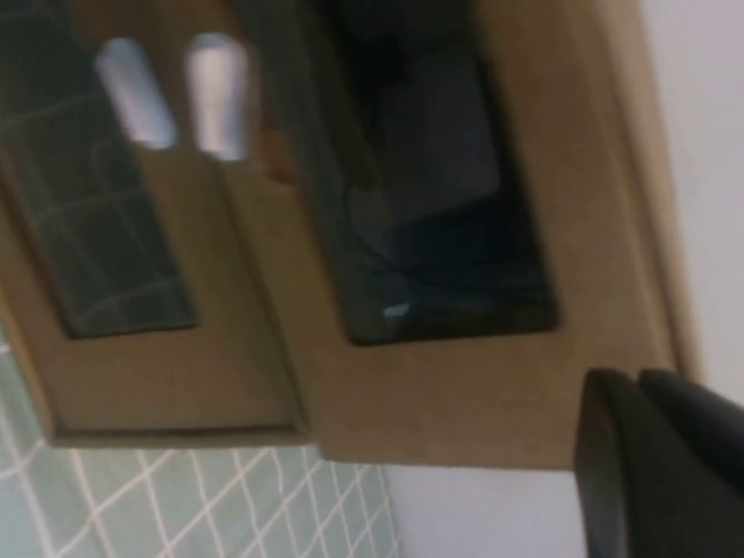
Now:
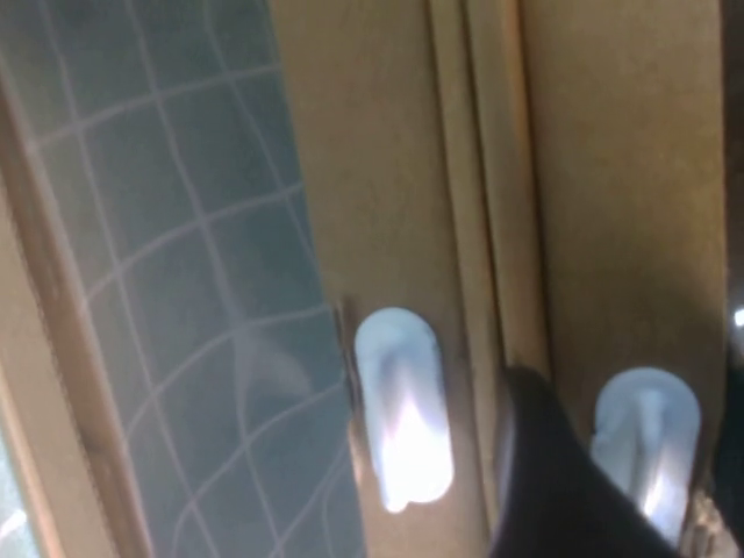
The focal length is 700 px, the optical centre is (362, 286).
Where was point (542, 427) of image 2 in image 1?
on the gripper
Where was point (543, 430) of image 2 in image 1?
on the gripper
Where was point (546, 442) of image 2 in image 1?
on the gripper
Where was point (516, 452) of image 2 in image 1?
on the gripper
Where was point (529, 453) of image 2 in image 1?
on the gripper
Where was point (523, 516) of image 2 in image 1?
on the gripper
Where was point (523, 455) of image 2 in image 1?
on the gripper
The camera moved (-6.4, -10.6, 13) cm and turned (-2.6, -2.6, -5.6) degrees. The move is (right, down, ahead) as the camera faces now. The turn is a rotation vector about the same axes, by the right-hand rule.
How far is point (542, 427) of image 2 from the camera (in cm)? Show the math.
Same point in image 1: it moves with the camera, so can't triangulate
Depth by eye: about 8.9 cm
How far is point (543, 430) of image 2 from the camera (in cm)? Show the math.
Same point in image 1: it moves with the camera, so can't triangulate
Depth by eye: about 8.8 cm
